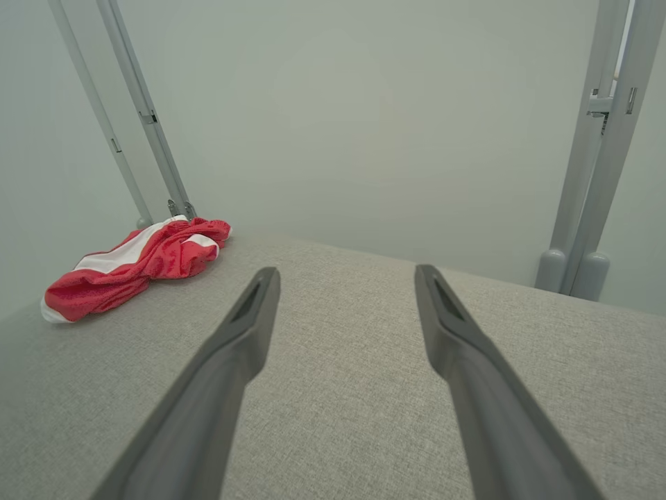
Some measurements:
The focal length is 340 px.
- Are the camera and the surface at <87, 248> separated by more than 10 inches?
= Yes.
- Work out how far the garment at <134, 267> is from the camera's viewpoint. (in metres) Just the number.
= 0.374
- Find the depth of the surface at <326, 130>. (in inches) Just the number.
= 25.8
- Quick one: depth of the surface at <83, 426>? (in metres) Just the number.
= 0.247
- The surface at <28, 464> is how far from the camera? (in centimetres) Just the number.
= 22.7
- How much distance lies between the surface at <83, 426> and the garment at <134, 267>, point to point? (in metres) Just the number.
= 0.172
